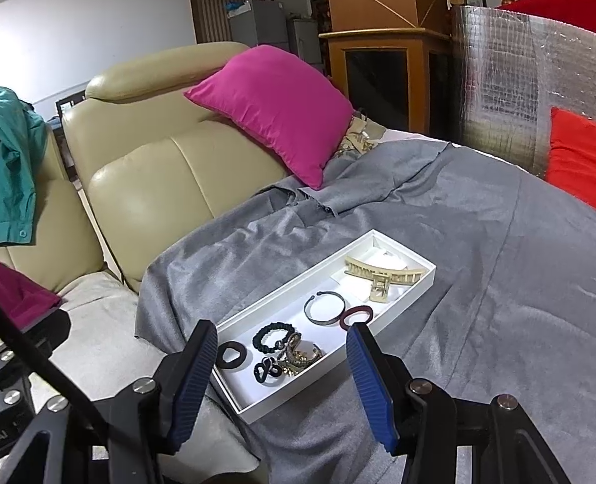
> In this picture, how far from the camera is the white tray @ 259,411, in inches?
12.6 in.
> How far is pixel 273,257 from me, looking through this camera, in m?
0.570 m.
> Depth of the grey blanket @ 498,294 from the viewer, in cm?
42.8 cm.
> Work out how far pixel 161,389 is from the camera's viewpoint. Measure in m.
0.072 m.
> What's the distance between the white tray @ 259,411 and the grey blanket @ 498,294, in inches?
16.2 in.
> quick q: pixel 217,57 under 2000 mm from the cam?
Yes.
